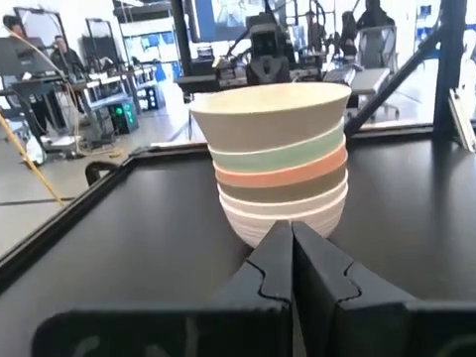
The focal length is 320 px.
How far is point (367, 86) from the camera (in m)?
1.081
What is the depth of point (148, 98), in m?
5.783
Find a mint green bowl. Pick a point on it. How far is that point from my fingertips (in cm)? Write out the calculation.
Where the fingertips would meet: at (291, 237), depth ~ 11.0 cm
Mint green bowl: at (293, 155), depth ~ 30.2 cm
Forward = object depth - fingertip depth = 30.2 - 11.0 = 19.2 cm
Right of the fingertips ~ 2.0 cm
Down from the fingertips ~ -4.4 cm
Distance = sqrt(forward**2 + right**2 + down**2) = sqrt(19.2**2 + 2.0**2 + (-4.4)**2) = 19.8 cm
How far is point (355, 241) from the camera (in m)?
0.402
